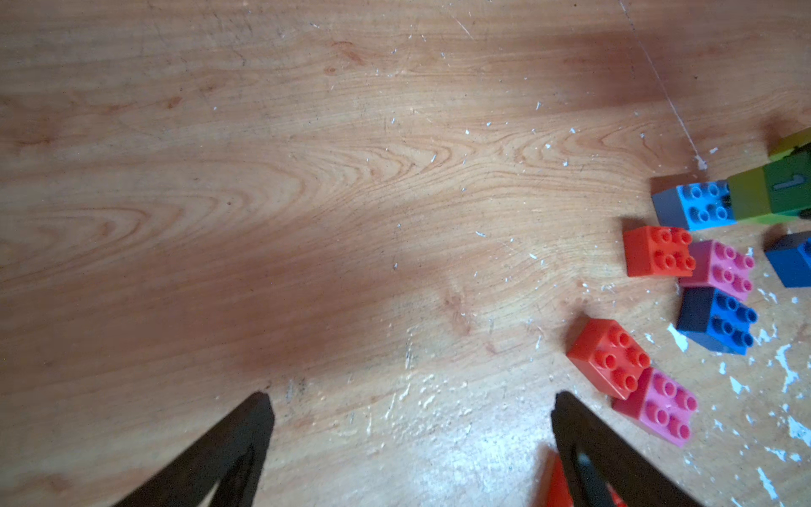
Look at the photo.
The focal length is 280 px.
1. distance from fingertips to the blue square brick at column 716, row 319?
8.7 in
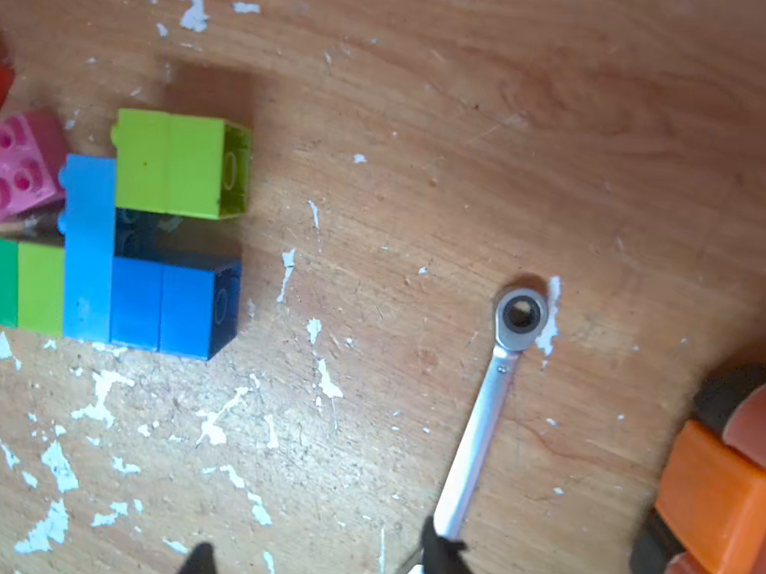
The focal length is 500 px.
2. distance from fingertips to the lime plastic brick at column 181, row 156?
5.1 in
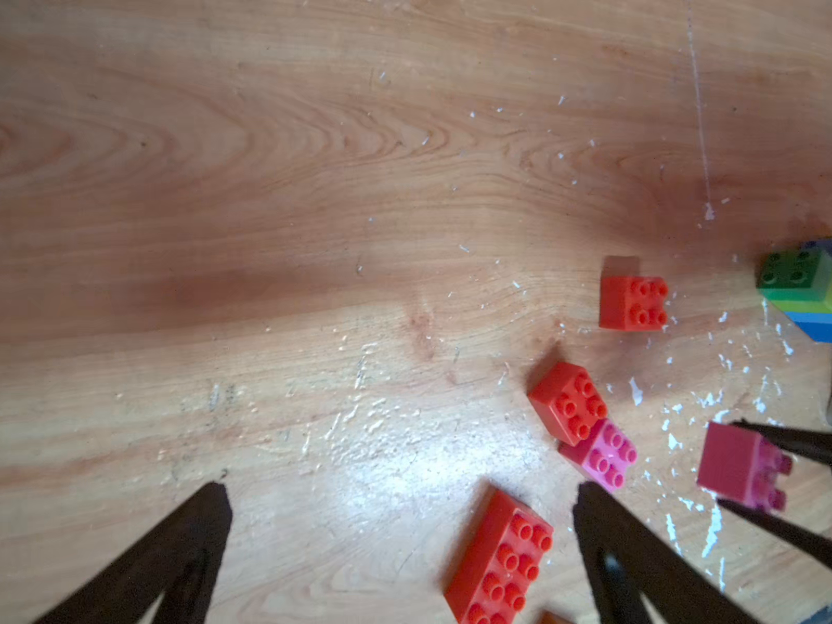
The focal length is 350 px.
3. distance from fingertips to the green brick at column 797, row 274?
13.5 in
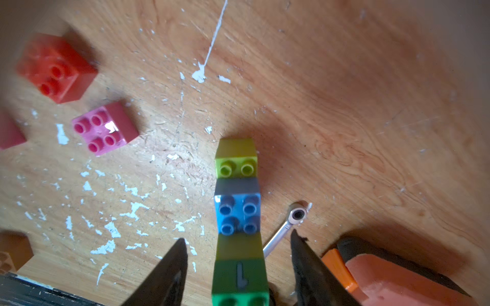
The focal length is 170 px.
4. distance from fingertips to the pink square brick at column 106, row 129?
5.2 in
